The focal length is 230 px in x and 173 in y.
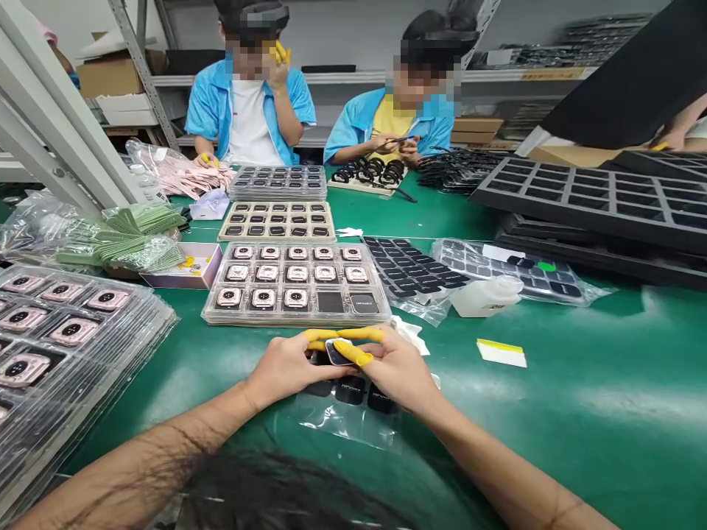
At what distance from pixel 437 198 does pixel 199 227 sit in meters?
0.752

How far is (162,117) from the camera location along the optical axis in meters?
1.328

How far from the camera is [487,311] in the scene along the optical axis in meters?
0.464

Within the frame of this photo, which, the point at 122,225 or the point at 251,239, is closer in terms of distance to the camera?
the point at 122,225

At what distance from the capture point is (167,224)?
0.401 meters

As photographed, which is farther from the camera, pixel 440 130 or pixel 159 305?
pixel 440 130

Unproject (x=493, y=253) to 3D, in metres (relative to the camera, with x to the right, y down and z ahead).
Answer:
(0.281, -0.030, 0.619)

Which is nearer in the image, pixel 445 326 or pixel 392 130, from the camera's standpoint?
pixel 445 326

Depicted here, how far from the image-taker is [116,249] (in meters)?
0.301

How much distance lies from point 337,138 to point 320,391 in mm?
1186

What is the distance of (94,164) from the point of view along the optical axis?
34.8 cm

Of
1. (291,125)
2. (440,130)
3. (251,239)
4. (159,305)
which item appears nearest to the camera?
(159,305)

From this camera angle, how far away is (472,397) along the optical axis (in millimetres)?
383

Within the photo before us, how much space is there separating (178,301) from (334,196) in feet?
2.072

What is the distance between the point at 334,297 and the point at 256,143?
1033 mm

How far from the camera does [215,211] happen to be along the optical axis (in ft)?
1.917

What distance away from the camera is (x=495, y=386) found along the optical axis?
405mm

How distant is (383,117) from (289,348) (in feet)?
3.750

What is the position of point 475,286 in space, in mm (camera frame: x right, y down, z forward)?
(187, 48, 462)

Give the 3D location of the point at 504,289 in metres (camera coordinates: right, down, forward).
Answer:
(0.217, 0.051, 0.446)

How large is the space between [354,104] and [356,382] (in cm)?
122.9

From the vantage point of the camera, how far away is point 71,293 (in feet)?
0.710

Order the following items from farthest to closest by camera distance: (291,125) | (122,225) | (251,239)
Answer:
(291,125)
(251,239)
(122,225)
